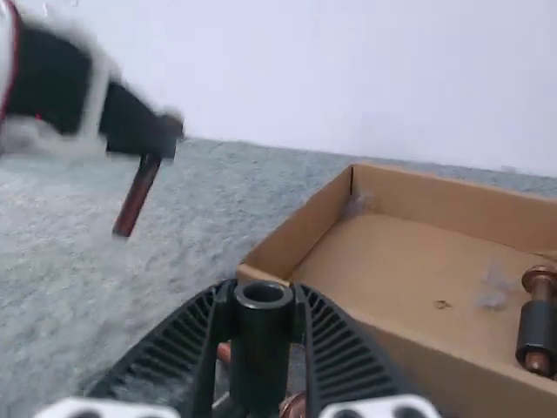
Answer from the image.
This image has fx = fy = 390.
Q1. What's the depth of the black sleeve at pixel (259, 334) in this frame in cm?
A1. 11.5 cm

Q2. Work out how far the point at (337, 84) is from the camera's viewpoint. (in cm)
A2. 38.5 cm

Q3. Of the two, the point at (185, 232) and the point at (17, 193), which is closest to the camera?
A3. The point at (185, 232)

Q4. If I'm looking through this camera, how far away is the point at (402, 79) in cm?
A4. 35.7 cm

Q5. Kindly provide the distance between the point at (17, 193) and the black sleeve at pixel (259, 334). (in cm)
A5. 38.3 cm

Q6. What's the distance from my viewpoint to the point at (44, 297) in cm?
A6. 25.7 cm

